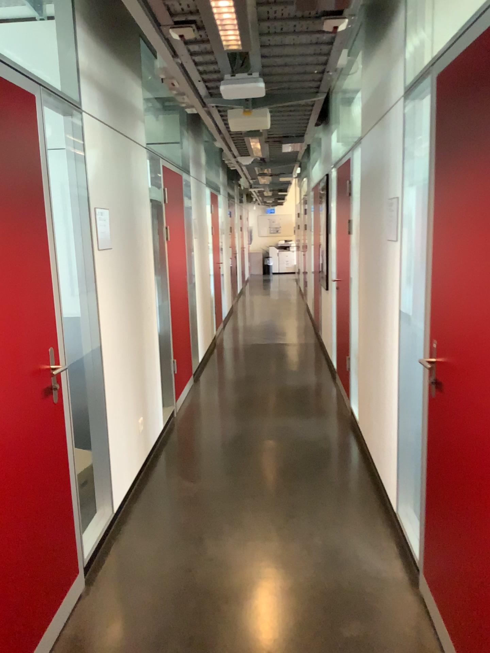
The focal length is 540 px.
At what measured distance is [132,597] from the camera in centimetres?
235

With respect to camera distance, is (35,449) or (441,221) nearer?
(441,221)

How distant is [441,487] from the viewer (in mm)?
1942

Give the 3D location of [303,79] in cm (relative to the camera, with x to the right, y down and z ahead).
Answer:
(30, -121, 272)

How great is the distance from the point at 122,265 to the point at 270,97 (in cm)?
128

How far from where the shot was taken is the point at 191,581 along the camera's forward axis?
244 cm

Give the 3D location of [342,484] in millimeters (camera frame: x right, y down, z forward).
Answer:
(596, 1006, 3293)

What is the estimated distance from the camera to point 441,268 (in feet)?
6.22

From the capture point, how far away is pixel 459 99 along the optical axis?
5.50 ft

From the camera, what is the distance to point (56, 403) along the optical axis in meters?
2.16

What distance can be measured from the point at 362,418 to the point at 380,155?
1.76 meters

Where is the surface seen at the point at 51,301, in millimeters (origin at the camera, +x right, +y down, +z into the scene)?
(-748, -71, 2102)

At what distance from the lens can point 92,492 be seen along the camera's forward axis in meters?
2.85

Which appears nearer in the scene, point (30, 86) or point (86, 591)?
point (30, 86)

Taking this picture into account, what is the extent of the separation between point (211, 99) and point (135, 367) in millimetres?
1693

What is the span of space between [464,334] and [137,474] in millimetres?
2453

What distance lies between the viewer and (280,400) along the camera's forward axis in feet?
16.0

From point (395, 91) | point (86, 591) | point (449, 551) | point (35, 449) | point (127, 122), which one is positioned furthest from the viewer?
point (127, 122)

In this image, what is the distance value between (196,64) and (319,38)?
0.55 meters

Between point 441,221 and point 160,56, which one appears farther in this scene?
point 160,56

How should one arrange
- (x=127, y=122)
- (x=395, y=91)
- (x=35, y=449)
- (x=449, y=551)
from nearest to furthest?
1. (x=449, y=551)
2. (x=35, y=449)
3. (x=395, y=91)
4. (x=127, y=122)

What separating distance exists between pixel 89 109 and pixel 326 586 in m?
2.51

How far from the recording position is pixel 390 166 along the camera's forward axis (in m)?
2.92
